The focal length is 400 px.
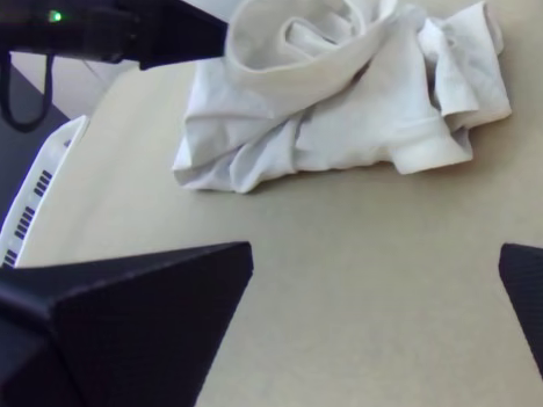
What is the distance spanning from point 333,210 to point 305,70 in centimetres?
11.1

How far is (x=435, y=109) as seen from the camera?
22.2cm

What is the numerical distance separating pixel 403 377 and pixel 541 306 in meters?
0.159

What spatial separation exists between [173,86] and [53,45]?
0.429 m

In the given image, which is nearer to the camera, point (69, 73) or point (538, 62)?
point (538, 62)

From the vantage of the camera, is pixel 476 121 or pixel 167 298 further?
pixel 476 121

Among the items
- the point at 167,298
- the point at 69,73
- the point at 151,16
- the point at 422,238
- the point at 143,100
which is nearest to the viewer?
the point at 167,298

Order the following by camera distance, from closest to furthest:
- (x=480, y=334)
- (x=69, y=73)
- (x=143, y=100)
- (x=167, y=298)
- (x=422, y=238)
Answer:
1. (x=167, y=298)
2. (x=480, y=334)
3. (x=422, y=238)
4. (x=143, y=100)
5. (x=69, y=73)

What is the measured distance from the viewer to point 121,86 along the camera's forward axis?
0.856 m

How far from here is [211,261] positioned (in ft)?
0.300

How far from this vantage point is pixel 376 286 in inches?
9.92

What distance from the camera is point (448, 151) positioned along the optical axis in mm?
222

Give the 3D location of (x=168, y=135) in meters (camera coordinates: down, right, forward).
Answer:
(-0.092, -0.149, 0.551)

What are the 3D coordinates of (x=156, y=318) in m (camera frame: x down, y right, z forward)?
(0.022, -0.023, 0.073)

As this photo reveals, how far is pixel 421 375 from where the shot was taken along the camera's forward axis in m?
0.205

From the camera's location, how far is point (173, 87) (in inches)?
25.07

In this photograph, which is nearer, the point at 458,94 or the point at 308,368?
the point at 458,94

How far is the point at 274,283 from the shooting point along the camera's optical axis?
306 millimetres

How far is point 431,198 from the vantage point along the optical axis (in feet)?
0.844

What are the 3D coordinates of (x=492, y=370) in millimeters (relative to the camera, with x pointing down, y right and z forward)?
(97, 113, 181)

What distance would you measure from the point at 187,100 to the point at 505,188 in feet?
1.536

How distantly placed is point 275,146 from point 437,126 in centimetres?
14.8

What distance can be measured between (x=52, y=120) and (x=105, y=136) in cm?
117.7
